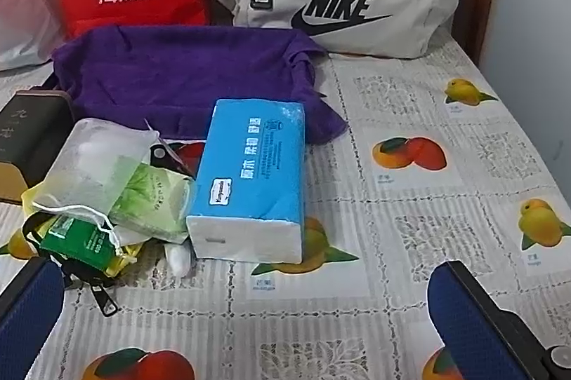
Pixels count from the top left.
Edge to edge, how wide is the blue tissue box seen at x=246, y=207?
86 millimeters.
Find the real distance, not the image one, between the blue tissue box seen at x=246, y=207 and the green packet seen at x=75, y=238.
136 millimeters.
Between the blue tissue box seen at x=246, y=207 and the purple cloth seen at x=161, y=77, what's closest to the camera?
The blue tissue box.
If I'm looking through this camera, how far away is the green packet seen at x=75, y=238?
312 millimeters.
